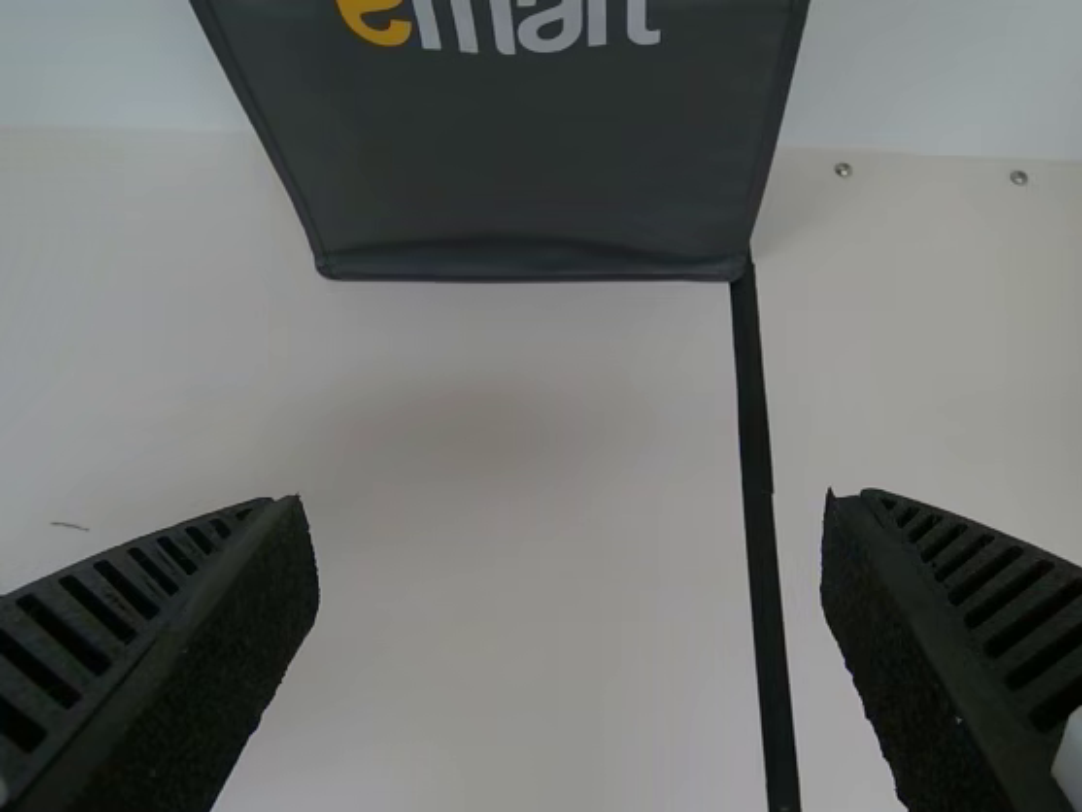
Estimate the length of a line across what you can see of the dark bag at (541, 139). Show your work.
Real size ≈ 28.8 cm
Edge pixels: (263, 139), (774, 139)
Size in the image = 774 - 263 = 511 px
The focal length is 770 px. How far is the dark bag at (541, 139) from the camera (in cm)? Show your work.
Depth = focal length · real size / size in the image = 770 · 28.8 / 511 = 43.4 cm
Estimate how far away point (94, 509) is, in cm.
44.8
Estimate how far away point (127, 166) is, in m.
0.559
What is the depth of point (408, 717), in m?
0.407
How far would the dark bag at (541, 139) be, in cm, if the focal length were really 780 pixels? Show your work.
Depth = focal length · real size / size in the image = 780 · 28.8 / 511 = 44.0 cm
